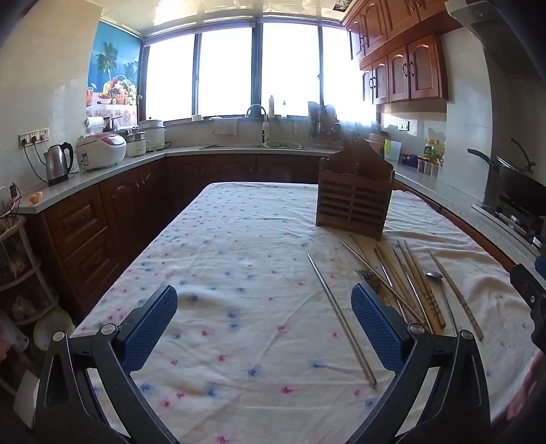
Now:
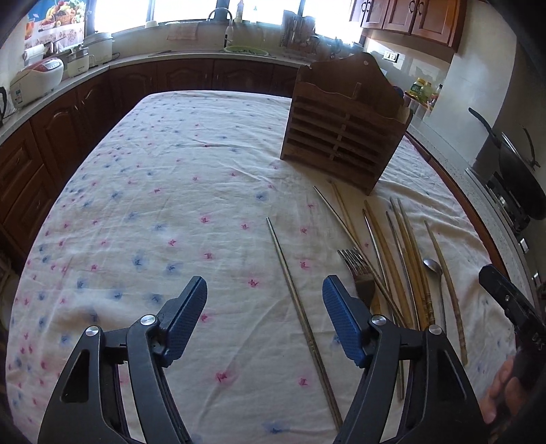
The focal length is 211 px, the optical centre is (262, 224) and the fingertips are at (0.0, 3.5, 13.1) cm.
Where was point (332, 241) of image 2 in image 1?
[351, 266]
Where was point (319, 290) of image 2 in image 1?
[342, 288]
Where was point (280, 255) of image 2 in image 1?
[317, 271]
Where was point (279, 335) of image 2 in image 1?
[317, 308]
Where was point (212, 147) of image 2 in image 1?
[269, 219]
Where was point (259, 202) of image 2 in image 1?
[303, 248]
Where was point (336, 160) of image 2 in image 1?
[353, 220]
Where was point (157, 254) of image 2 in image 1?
[240, 270]
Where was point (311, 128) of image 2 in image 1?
[333, 200]
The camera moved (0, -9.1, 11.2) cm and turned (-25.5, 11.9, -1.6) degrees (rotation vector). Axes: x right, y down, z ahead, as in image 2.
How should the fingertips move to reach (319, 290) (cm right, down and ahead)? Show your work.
Match in image 1: (342, 288)
Lens distortion: small
Without the rotation = (342, 288) rotated by (25.5, -11.9, 1.6) degrees = (292, 192)
Parallax in y = 192 - 290 = -98 px
Pixels from centre = 192 - 224 = -32 px
Depth = (focal length * move down - pixels from centre * move ahead) / parallax = (211 * (-9.1) - (-32) * 11.2) / (-98) = (-1920.1 - (-358.4)) / (-98) = -1561.7 / (-98) = 15.9 cm
Right of the camera ~ 4.5 cm
Down from the camera ~ 5.3 cm
From the fingertips = (right, down, depth) - fingertips = (4.5, 5.3, 15.9) - (0.0, 3.5, 13.1) = (4.5, 1.8, 2.8) cm
If I closed now, would that point be between the fingertips? no
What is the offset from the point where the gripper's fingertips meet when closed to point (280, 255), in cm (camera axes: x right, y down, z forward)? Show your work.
Match in image 1: (317, 271)
Lens distortion: small
Without the rotation = (317, 271) rotated by (25.5, -11.9, 1.6) degrees = (271, 176)
Parallax in y = 176 - 255 = -79 px
Pixels from centre = 176 - 224 = -48 px
Depth = (focal length * move down - pixels from centre * move ahead) / parallax = (211 * (-9.1) - (-48) * 11.2) / (-79) = (-1920.1 - (-537.6)) / (-79) = -1382.5 / (-79) = 17.5 cm
Right of the camera = (x - centre x) * depth / focal length = (280 - 262) * 17.5 / 211 = 1.5 cm
Down from the camera = (y - centre y) * depth / focal length = (255 - 224) * 17.5 / 211 = 2.6 cm
From the fingertips = (right, down, depth) - fingertips = (1.5, 2.6, 17.5) - (0.0, 3.5, 13.1) = (1.5, -0.9, 4.4) cm
If I closed now, would that point be between the fingertips? no
